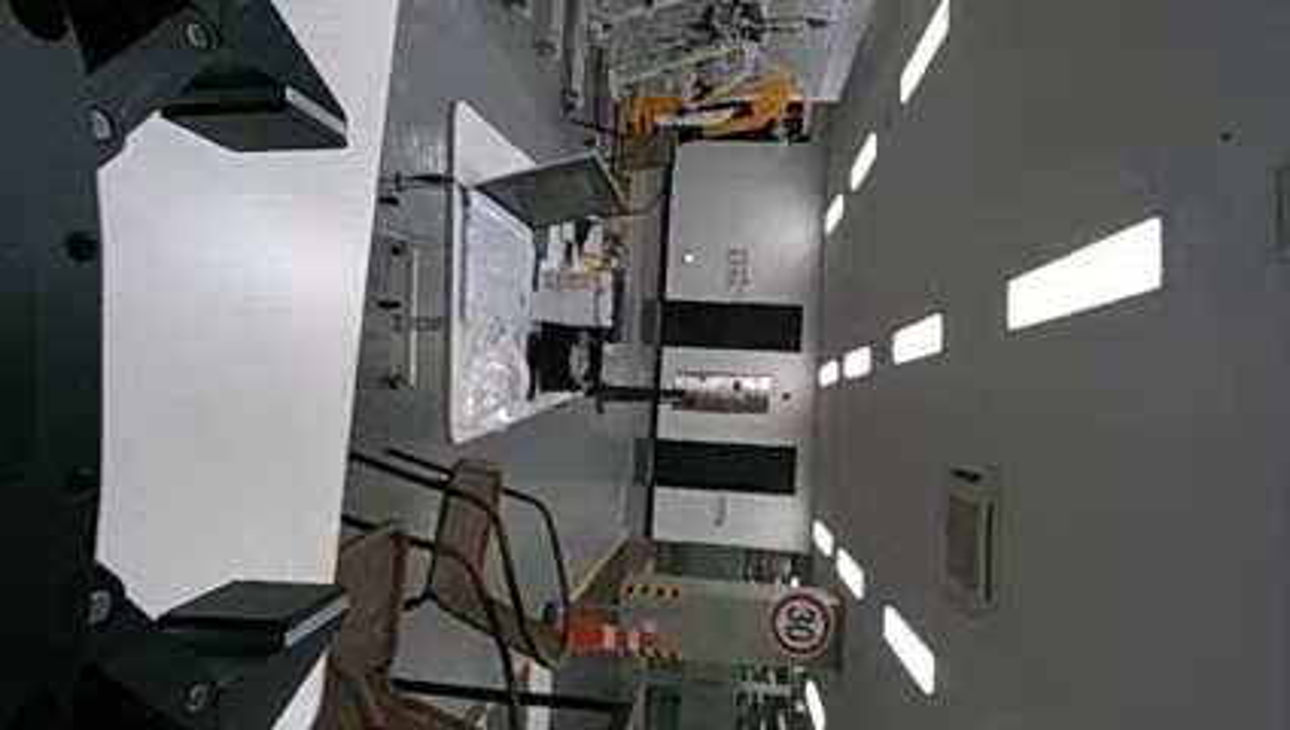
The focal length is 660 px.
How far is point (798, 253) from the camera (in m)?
10.410
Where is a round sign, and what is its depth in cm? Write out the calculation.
Location: (798, 615)
Endpoints: (801, 594), (801, 658)
Size in the image = 658 - 594 = 64 px
True size ≈ 44.0 cm
Distance from the camera = focal length * true size / size in the image = 660 * 44.0 / 64 = 453.8 cm
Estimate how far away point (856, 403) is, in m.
7.548
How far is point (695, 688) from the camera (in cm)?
1063.5
